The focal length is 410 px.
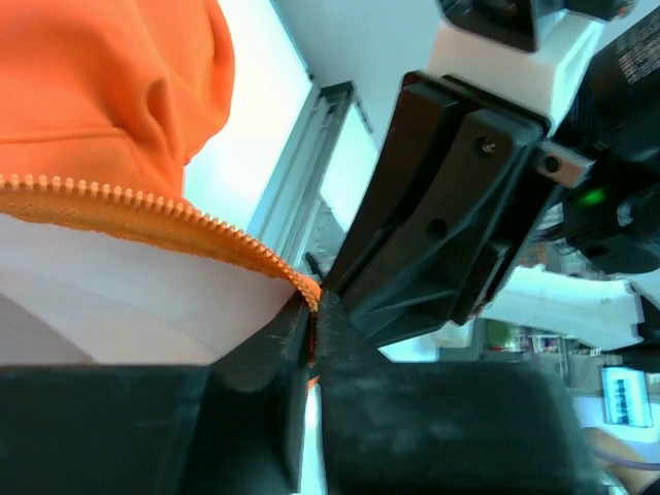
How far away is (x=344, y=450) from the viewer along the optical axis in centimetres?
3.0

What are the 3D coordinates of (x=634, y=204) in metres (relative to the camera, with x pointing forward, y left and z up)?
(0.204, -0.153, 0.022)

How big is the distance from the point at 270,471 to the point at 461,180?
0.386 feet

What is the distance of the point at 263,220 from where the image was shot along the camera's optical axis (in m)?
0.44

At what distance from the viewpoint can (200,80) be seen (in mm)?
325

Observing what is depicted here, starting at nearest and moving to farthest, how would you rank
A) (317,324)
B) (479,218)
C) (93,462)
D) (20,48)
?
(93,462) → (317,324) → (479,218) → (20,48)

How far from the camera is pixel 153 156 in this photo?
27.4cm

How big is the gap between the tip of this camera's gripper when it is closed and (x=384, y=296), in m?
0.03

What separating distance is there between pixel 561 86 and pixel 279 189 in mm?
363

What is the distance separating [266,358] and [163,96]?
23.9 centimetres

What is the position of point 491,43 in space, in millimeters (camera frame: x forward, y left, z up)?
(147, -58, 75)

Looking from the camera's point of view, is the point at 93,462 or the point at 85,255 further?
the point at 85,255

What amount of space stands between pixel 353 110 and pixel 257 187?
0.899ft

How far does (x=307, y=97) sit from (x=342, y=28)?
9.8 centimetres

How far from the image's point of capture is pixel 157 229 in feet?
0.40

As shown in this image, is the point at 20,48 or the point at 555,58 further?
the point at 20,48

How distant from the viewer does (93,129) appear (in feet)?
0.80

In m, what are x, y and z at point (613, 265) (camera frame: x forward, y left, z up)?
(0.234, -0.163, -0.010)

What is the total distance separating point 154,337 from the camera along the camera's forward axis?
0.14 m

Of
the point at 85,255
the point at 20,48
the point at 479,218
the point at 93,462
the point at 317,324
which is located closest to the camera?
the point at 93,462

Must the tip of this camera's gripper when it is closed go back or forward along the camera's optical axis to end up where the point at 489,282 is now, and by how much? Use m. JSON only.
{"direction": "forward", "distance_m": 0.034}

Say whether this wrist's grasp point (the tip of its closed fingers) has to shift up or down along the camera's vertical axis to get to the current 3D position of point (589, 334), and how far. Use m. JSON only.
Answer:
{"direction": "down", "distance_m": 0.068}

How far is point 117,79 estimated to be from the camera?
0.788 ft

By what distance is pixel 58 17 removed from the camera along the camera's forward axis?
0.22 m

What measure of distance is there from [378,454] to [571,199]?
9.23 inches

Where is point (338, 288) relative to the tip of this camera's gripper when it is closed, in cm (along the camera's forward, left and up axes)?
(1.8, -0.9, 0.2)
